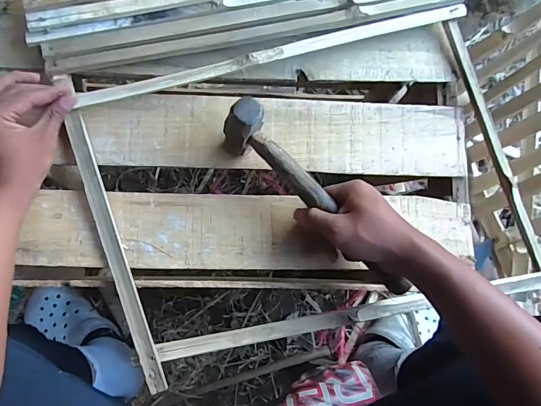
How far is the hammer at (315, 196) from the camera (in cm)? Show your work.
Opposite edges: (235, 100), (398, 294)
Actual size across the view ≈ 28.7 cm
Size in the image = sqrt((398 - 235)^2 + (294 - 100)^2) = 253 px
Focal length ≈ 390 px
Distance = focal length * actual size / size in the image = 390 * 28.7 / 253 = 44.2 cm
